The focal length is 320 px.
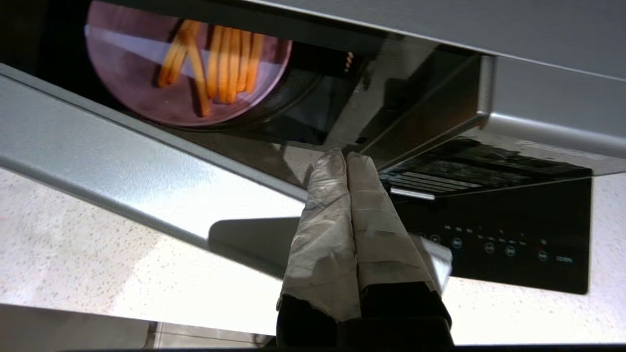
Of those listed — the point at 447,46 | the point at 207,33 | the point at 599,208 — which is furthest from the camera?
the point at 599,208

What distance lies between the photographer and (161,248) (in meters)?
0.38

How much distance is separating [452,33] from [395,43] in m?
0.03

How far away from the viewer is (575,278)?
0.43 m

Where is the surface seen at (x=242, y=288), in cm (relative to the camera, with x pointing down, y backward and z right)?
(13.1, -38.0, -8.4)

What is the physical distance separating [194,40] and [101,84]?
103 mm

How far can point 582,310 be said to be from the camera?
1.396ft

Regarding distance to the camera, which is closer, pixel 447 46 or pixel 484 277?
pixel 447 46

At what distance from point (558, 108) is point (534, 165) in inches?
1.85

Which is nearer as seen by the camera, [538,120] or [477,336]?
[538,120]

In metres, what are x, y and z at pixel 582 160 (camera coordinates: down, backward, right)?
(-0.010, -0.162, 0.139)

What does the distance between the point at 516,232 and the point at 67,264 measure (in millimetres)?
557

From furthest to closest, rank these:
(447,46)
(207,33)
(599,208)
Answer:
(599,208) > (207,33) > (447,46)

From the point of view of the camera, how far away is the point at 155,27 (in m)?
0.33

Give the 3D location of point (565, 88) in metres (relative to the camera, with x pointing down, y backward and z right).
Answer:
(-0.042, -0.146, 0.117)

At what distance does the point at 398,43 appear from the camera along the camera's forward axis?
143mm

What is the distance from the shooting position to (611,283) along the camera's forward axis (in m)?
0.43

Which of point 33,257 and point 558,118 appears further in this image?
point 33,257

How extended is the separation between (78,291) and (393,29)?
0.42 metres

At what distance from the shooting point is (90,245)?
366 mm

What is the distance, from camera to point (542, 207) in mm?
425

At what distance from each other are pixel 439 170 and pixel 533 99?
0.09 metres

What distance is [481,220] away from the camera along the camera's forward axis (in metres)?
0.42
